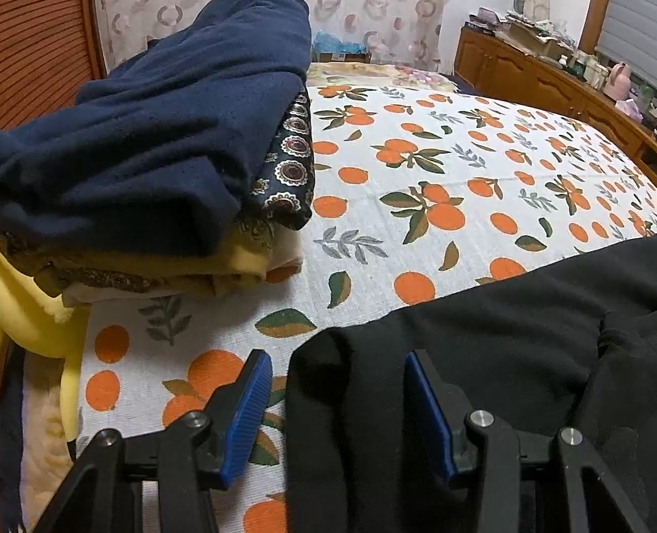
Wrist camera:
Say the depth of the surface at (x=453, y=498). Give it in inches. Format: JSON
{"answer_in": 3}

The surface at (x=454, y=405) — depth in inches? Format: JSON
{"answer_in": 3}

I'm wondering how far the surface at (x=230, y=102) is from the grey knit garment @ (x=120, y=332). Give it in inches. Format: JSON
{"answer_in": null}

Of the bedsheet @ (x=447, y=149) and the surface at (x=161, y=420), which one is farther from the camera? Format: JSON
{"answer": "bedsheet @ (x=447, y=149)"}

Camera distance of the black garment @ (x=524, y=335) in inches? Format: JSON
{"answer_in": 5}

